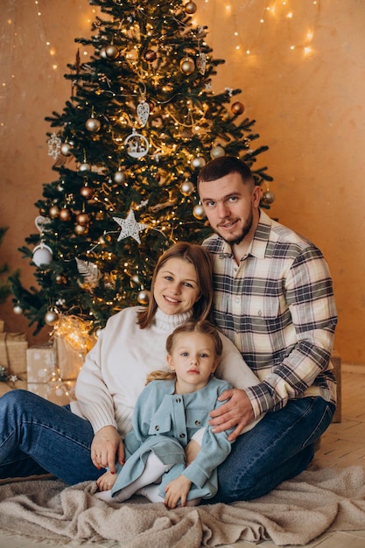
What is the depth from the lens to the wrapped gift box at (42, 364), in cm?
331.2
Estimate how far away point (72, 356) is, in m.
3.268
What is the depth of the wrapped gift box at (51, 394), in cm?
327.1
